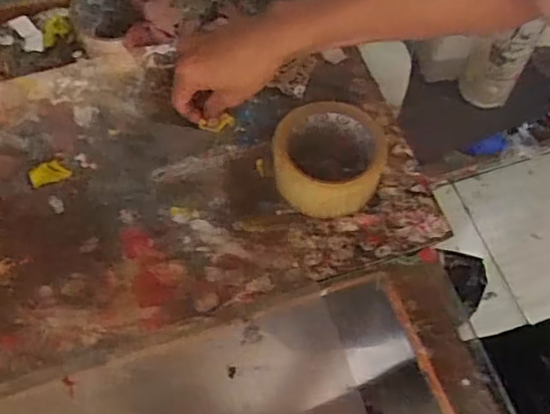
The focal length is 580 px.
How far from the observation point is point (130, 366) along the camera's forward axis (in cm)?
48.0

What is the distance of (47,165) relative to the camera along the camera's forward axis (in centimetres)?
55.1

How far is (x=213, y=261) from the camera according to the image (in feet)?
1.714

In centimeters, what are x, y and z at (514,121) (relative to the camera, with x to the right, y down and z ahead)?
(39.6, -14.2, 95.2)

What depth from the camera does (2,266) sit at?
518 millimetres

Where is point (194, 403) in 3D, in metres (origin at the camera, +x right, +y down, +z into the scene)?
(-0.066, 0.161, 0.471)

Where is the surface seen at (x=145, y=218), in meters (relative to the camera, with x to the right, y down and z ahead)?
(-0.122, 0.011, 0.542)

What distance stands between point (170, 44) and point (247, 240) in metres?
0.218

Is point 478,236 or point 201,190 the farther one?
point 478,236

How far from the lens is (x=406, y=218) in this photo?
21.31 inches

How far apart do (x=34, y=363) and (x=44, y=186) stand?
0.167 m

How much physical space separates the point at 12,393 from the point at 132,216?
0.180 metres

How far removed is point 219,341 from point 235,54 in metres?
0.242

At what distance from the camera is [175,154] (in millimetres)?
572

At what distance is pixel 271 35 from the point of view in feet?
1.556

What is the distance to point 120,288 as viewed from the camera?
1.678 ft

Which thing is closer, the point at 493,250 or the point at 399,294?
the point at 399,294

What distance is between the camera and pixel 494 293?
1164mm

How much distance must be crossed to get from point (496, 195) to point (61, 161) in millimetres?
938

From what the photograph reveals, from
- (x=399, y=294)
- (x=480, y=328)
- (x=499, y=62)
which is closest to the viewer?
(x=399, y=294)

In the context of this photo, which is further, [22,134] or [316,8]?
[22,134]

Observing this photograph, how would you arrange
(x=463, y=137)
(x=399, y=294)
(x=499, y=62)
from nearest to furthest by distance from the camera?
(x=399, y=294)
(x=499, y=62)
(x=463, y=137)

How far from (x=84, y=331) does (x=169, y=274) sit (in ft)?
0.279
